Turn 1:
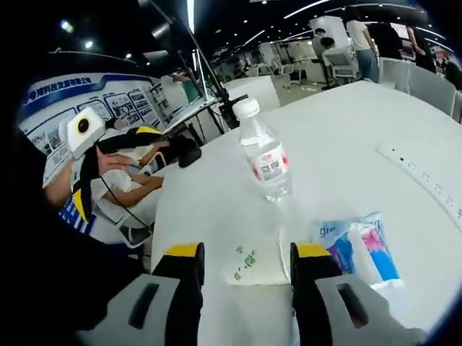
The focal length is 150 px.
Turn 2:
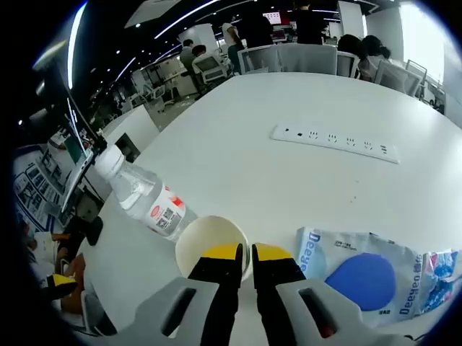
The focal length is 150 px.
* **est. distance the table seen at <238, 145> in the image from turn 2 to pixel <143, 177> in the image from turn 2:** 9.7 in
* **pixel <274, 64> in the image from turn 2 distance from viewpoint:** 35.6 in
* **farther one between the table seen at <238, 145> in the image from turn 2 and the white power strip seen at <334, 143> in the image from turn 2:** the table
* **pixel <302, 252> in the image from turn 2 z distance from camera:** 6.3 in
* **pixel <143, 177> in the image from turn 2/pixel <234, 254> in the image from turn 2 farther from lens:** pixel <143, 177> in the image from turn 2
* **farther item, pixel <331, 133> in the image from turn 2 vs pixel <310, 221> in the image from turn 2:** pixel <331, 133> in the image from turn 2
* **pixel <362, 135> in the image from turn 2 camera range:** 10.8 in
